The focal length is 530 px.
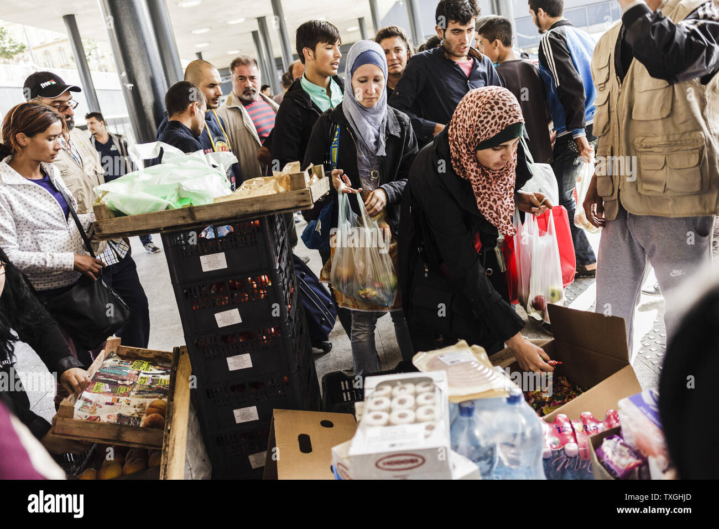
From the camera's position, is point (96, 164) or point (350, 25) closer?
point (96, 164)

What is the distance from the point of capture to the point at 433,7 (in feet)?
38.9

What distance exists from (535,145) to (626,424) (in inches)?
117

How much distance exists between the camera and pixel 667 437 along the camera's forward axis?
2.59ft

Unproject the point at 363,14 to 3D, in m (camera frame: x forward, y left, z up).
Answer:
(20.14, -0.16, 9.52)

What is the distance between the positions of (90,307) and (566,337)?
211cm

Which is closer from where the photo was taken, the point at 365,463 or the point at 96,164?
the point at 365,463

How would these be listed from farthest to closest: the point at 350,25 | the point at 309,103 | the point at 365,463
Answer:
the point at 350,25 → the point at 309,103 → the point at 365,463

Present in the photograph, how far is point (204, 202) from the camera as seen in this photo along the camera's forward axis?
182 cm

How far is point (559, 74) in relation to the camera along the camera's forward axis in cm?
366

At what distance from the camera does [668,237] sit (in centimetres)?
203

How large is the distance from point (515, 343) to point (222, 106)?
11.0ft

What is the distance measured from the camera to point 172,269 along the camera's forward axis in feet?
6.05

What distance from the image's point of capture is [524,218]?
2602mm

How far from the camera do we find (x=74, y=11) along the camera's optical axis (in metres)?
12.2

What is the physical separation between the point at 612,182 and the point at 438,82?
61.8 inches

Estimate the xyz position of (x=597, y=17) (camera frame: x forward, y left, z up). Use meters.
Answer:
(8.24, -3.71, 3.85)

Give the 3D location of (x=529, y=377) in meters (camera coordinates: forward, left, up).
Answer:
(2.01, -0.65, -0.43)

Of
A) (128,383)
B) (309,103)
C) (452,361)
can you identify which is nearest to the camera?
(452,361)

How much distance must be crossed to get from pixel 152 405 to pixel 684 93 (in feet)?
7.47

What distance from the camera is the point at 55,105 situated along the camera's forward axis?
3420 mm

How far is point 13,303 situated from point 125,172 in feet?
18.0

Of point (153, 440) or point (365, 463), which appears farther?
point (153, 440)
